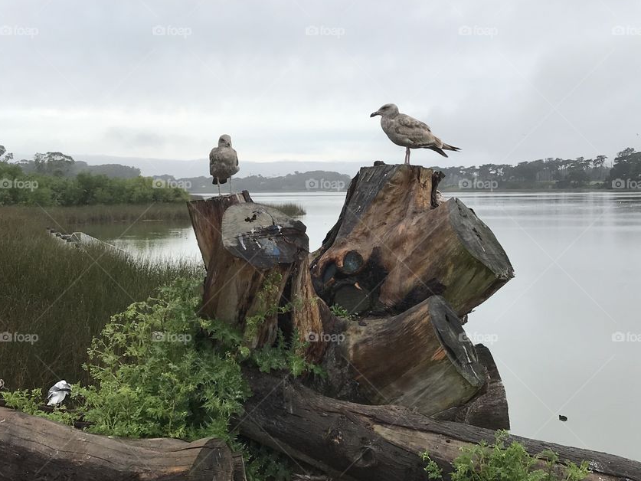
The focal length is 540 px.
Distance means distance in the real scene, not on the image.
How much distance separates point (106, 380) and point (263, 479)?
3.91 feet

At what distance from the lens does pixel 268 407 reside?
329 cm

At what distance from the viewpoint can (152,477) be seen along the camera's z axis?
2.66 m

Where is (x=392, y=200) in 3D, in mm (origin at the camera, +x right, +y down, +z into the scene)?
(682, -382, 5087)

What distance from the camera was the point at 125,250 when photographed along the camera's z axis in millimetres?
12304

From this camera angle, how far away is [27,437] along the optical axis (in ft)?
9.24

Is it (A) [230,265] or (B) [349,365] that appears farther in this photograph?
(B) [349,365]

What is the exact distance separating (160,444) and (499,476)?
178cm

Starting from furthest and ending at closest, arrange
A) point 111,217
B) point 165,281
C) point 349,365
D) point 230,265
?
1. point 111,217
2. point 165,281
3. point 349,365
4. point 230,265

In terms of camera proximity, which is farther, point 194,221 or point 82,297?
point 82,297

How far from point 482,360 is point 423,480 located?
73.8 inches

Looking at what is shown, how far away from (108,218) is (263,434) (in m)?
23.9

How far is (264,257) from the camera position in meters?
3.00

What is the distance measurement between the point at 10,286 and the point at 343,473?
5725 mm

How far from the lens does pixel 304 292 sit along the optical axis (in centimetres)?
348

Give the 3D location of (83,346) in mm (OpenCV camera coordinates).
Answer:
(-2433, 1090, 5477)

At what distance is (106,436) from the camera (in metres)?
2.85

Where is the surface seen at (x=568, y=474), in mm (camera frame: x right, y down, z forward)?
(1272, 1199, 2792)

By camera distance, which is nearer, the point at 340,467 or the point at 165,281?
the point at 340,467

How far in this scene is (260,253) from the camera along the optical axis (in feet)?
9.81

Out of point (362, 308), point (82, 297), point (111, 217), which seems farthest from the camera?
point (111, 217)

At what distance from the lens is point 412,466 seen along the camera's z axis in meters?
3.09

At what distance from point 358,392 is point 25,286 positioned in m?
5.32
